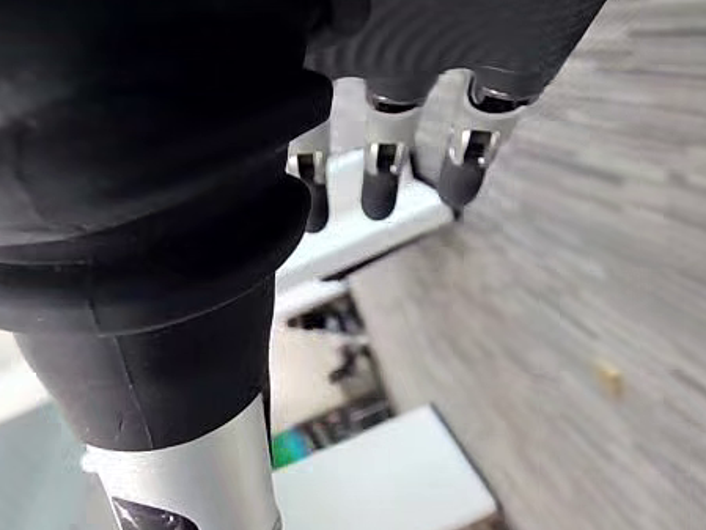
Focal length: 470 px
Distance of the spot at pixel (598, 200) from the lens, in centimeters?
Depth: 125.3 cm.

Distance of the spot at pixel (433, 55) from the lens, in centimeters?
Depth: 9.5 cm.

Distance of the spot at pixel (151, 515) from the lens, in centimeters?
Depth: 7.6 cm.

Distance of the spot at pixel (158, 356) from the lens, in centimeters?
Depth: 6.1 cm.

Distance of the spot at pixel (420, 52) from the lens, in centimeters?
Depth: 9.3 cm.

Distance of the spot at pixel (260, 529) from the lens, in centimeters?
Depth: 8.5 cm.

